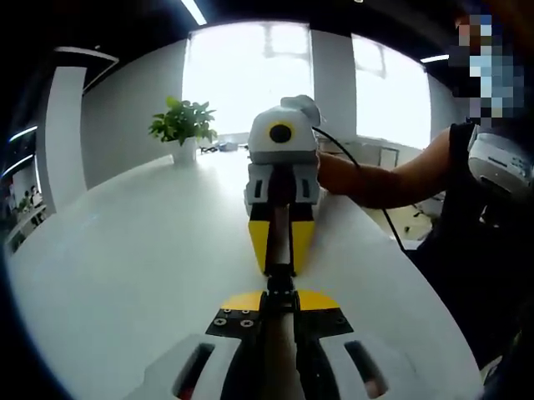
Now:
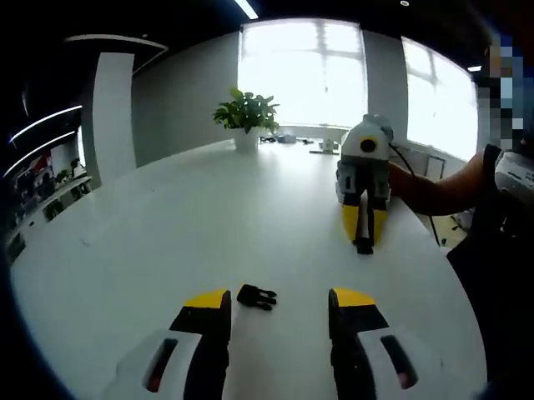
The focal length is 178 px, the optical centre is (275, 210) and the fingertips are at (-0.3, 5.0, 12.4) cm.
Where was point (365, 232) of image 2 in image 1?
[286, 253]
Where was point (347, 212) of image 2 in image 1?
[254, 230]
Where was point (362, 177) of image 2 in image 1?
[278, 179]
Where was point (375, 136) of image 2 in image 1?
[291, 119]
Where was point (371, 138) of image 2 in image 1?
[284, 123]
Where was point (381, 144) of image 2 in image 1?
[301, 129]
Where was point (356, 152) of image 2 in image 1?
[266, 145]
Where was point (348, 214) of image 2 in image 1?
[255, 233]
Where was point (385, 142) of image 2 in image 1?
[308, 126]
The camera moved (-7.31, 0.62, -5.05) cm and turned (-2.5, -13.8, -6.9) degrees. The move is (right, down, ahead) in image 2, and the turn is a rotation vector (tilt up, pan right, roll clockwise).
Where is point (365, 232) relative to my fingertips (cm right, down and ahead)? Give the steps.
Same point in image 1: (286, 253)
Lens distortion: too large to triangulate
Estimated depth ≈ 23.0 cm
Right of the camera ≈ 12.9 cm
Down from the camera ≈ 3.1 cm
Offset = (right, down, depth) - fingertips = (12.9, 3.1, 23.0) - (-0.3, 5.0, 12.4) = (13.2, -1.9, 10.6) cm
Would the fingertips close on that exact spot? no
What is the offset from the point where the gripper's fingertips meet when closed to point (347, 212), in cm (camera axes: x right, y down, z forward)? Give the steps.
Same point in image 1: (254, 230)
Lens distortion: too large to triangulate
Estimated depth ≈ 22.1 cm
Right of the camera ≈ 9.5 cm
Down from the camera ≈ 0.4 cm
Offset = (right, down, depth) - fingertips = (9.5, 0.4, 22.1) - (-0.3, 5.0, 12.4) = (9.8, -4.6, 9.7) cm
Would the fingertips close on that exact spot? no
